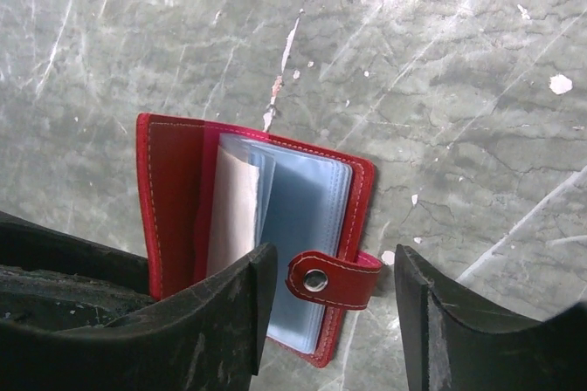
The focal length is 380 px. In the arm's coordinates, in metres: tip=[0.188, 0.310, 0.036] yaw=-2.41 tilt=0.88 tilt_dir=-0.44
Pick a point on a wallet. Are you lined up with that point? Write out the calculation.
Wallet: pixel (243, 188)
Where the gripper would land if it went straight down: (334, 255)
Gap right in the image ≈ -0.029 m
Gap up in the image ≈ 0.026 m
Image right, in the arm's axes = (cos(yaw), sin(yaw)) = (cos(-2.41), sin(-2.41)) = (-0.744, -0.668)
Image up, in the arm's axes = (-sin(yaw), cos(yaw)) = (0.668, -0.744)
Move = gap right × image right + gap up × image up = -0.029 × (-0.744, -0.668) + 0.026 × (0.668, -0.744) = (0.039, 0.000) m
New position = tip + move = (0.188, 0.310) + (0.039, 0.000) = (0.227, 0.310) m
Distance to move = √(0.039² + 0.000²) = 0.039 m
Lined up (within 0.02 m)? 0.039 ≥ 0.02, so no
